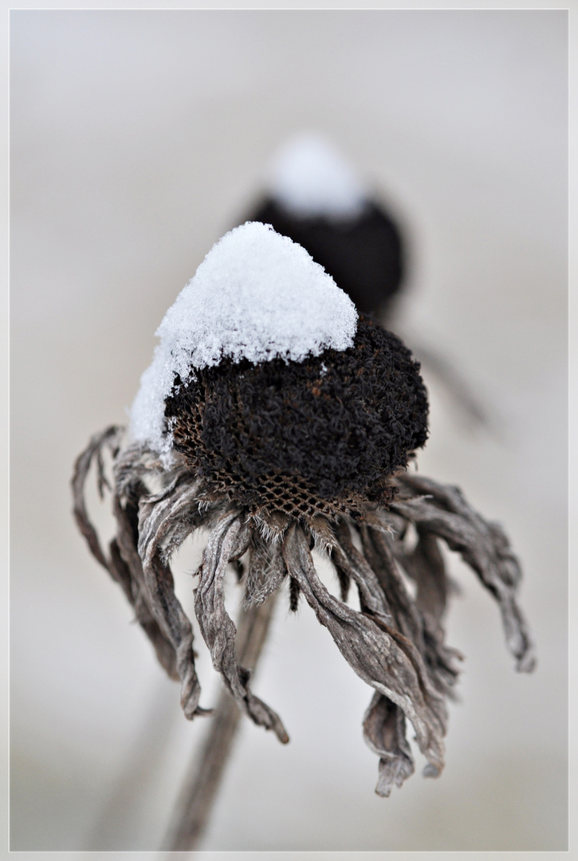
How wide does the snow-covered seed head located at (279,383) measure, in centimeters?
I'd estimate 1.8 centimeters.

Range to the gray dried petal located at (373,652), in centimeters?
5.5 centimeters from the camera.

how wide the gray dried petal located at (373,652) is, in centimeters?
It measures about 0.4 centimeters.

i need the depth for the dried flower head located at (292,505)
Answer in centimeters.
About 5.4 centimeters from the camera.

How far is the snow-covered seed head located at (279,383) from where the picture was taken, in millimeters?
That's 50 millimeters.

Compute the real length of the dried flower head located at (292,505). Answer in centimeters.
Roughly 3.5 centimeters at its longest.

